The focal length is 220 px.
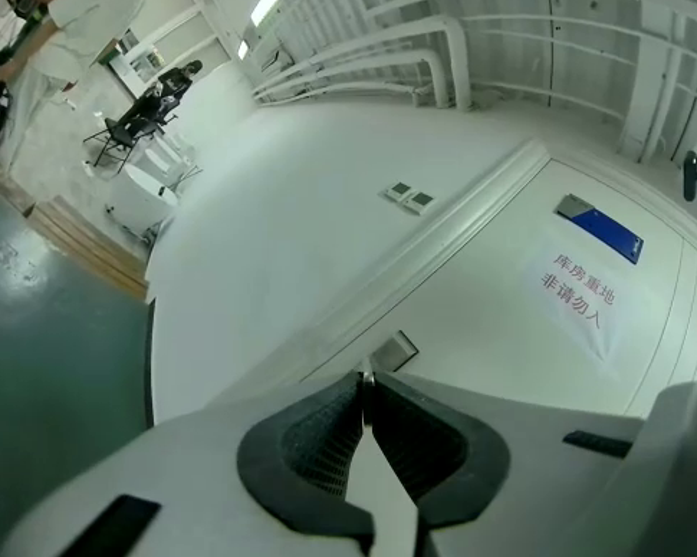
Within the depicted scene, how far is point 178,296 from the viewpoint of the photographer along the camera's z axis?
1.066m

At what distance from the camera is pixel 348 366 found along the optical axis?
1.725 ft

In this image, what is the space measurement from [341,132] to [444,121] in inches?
28.00

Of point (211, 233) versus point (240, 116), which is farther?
point (240, 116)

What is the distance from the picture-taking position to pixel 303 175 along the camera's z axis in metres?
1.166

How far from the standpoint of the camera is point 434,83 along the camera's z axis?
0.931 m

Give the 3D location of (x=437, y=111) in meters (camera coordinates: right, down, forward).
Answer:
(0.524, -1.008, 1.033)

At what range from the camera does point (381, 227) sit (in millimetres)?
710

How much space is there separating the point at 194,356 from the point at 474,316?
3.251ft

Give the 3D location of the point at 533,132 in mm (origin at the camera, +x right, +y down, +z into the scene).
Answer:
(826, -653, 657)

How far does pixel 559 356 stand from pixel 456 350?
23.5cm

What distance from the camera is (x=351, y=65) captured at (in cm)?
132.0

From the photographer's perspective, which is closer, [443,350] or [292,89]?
[443,350]

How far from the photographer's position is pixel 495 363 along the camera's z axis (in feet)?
1.294

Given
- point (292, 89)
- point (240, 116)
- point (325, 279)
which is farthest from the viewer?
point (240, 116)

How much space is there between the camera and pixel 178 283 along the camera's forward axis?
3.758 ft

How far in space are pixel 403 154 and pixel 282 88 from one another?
10.845 ft

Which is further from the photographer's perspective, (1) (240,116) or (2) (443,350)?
(1) (240,116)

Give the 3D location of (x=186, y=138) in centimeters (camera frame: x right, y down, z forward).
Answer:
(-343.8, -285.3, 346.1)

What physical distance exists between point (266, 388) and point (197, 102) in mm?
5843

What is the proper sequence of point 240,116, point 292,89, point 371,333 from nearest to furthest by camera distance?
point 371,333
point 292,89
point 240,116

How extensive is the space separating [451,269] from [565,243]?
1.115 ft

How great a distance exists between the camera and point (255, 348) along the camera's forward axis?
0.657 meters
